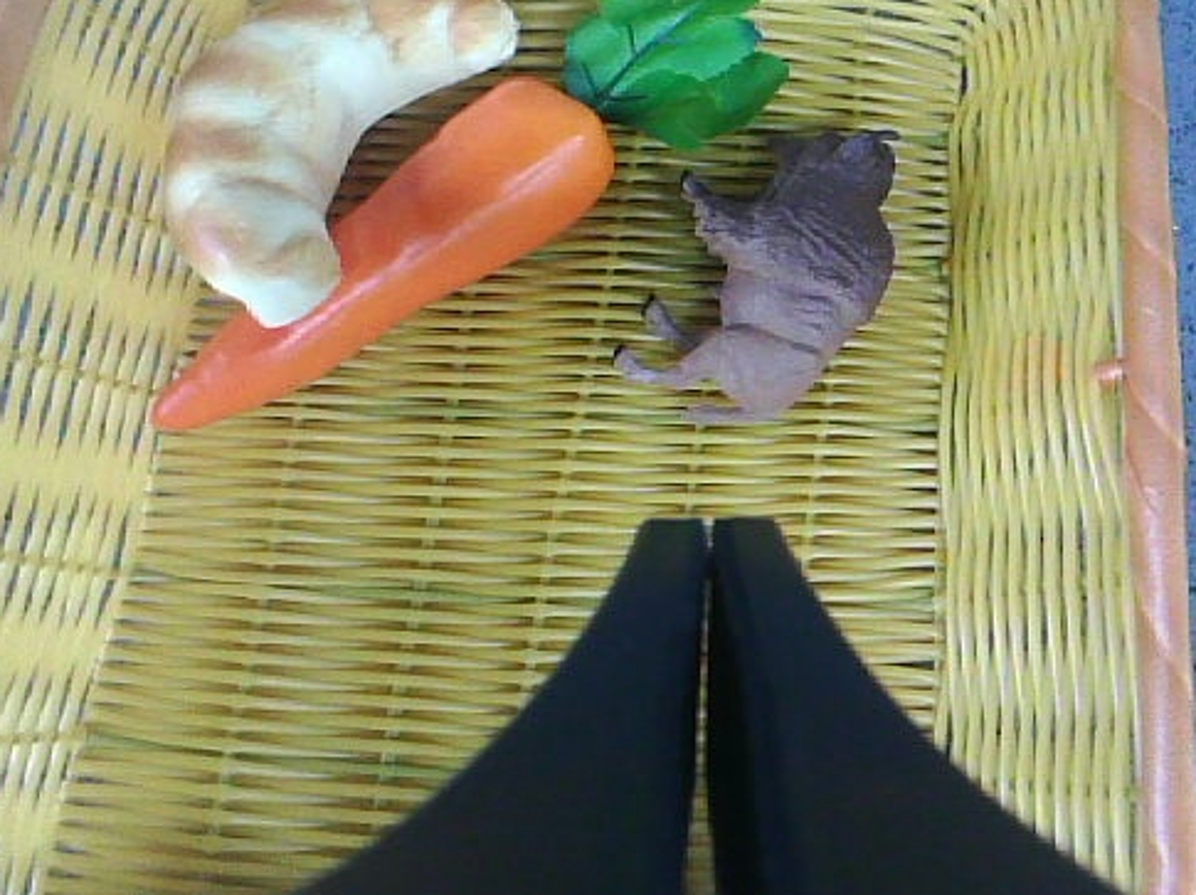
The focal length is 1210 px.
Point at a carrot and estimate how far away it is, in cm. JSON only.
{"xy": [521, 161], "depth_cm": 31.9}
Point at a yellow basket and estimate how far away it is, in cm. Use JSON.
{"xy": [218, 647], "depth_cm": 31.9}
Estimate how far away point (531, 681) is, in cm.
31.8
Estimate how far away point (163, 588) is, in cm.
32.3
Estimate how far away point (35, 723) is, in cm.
29.6
